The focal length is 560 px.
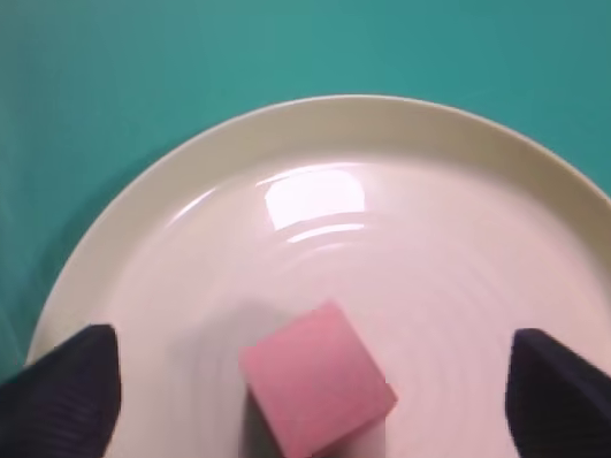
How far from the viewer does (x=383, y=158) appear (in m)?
0.209

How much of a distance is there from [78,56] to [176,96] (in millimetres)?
50

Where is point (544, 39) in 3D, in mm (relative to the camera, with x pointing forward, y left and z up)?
(242, -104, 82)

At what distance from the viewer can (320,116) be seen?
205 mm

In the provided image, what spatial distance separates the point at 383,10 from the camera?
0.252 metres

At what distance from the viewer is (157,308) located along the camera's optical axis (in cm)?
18.5

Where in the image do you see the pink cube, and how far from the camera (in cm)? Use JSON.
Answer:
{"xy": [315, 382], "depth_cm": 14.1}

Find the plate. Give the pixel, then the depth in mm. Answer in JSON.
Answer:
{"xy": [463, 172], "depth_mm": 204}

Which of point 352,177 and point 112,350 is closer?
point 112,350

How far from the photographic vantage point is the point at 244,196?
203 millimetres

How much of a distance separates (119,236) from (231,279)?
39 mm

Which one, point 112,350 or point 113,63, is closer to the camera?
point 112,350

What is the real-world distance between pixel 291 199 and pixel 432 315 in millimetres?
63

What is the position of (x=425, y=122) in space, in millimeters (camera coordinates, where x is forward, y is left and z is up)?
(205, -44, 39)

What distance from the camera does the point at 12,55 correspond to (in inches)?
9.64

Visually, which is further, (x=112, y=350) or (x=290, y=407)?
(x=290, y=407)

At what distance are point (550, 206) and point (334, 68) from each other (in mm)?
103

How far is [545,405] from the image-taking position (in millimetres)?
98

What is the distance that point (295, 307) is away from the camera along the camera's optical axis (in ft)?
0.607
